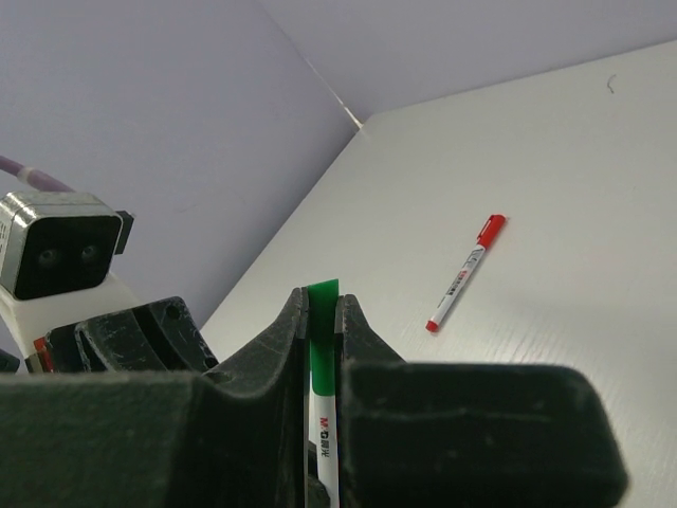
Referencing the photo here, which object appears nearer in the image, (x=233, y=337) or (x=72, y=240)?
(x=72, y=240)

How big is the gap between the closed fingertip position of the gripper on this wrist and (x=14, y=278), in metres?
0.132

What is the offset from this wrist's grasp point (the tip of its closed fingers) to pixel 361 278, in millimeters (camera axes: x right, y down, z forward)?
(21, 18, 365)

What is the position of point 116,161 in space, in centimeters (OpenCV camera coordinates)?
(-36.6, -14.3, 65.7)

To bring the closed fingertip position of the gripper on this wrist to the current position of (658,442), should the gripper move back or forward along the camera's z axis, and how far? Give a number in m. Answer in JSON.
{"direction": "forward", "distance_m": 0.085}

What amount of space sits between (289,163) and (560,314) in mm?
621

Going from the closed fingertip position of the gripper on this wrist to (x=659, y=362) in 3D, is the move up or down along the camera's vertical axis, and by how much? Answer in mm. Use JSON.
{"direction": "down", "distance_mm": 53}

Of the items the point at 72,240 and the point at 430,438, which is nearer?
the point at 430,438

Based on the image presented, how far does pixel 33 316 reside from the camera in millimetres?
171

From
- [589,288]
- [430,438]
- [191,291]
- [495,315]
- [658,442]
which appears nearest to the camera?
[430,438]

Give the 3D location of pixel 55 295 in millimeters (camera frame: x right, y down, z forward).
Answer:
(-128, 20, 181)

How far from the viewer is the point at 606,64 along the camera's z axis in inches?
19.01

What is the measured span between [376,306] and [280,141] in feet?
1.554

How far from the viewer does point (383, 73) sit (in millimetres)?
739

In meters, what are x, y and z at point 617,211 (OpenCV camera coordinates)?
(0.229, -0.034, 0.349)

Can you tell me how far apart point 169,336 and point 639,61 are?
0.537 meters

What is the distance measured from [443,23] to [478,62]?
0.249 ft

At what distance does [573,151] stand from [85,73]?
67.9cm

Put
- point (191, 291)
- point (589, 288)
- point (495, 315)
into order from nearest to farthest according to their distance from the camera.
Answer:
point (589, 288), point (495, 315), point (191, 291)

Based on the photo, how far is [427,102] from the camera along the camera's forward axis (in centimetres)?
72.6

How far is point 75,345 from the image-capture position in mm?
169

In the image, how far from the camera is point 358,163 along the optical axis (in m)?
0.742

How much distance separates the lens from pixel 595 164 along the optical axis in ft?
1.301

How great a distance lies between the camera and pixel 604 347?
285mm

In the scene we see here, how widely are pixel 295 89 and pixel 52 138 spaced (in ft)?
1.391

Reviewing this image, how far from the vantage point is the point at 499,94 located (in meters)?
0.589

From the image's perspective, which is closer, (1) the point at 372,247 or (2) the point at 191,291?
(1) the point at 372,247
